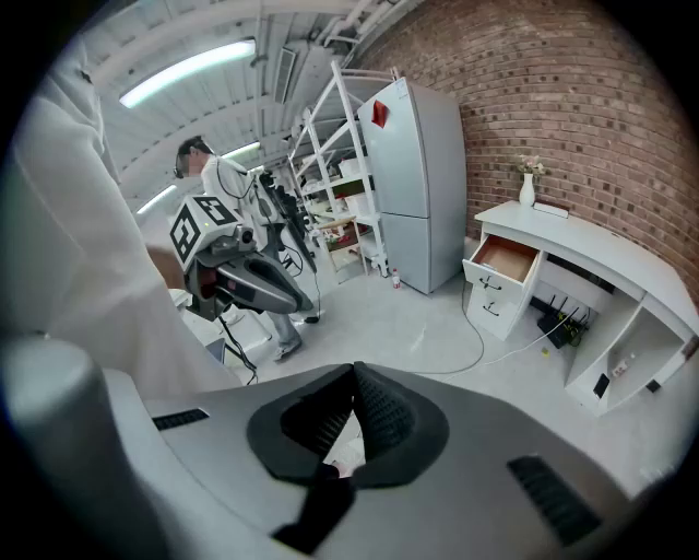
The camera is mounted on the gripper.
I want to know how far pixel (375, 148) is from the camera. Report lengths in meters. roughly 1.093 meters
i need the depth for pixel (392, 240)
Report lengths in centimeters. roughly 150.7 centimeters
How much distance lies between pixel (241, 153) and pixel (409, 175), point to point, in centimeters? roughly 491.8 centimeters
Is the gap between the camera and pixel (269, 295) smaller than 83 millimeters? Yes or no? no
